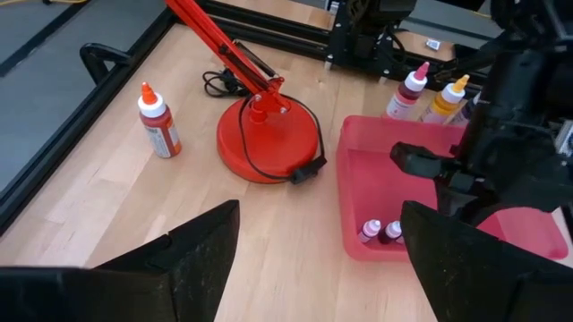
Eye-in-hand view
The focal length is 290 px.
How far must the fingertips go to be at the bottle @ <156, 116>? Approximately 0.29 m
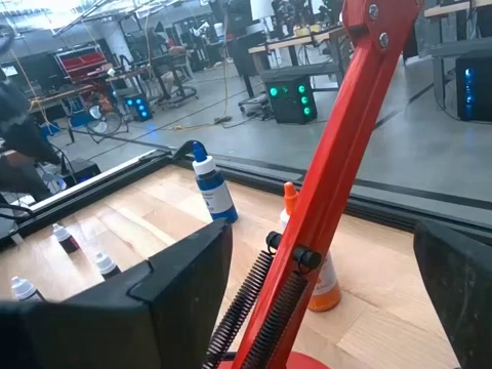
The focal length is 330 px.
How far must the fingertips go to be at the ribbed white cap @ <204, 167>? Approximately 0.34 m
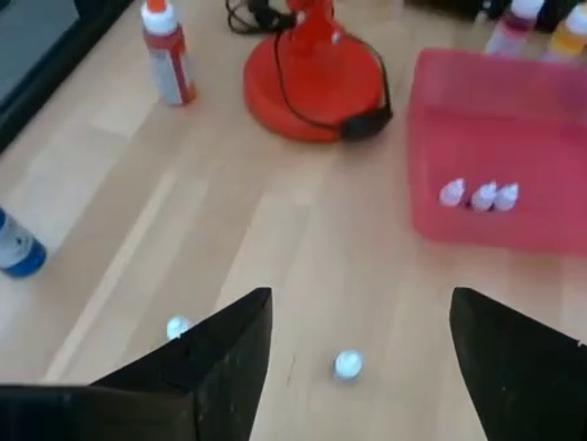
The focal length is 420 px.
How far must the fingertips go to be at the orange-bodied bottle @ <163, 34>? Approximately 0.34 m
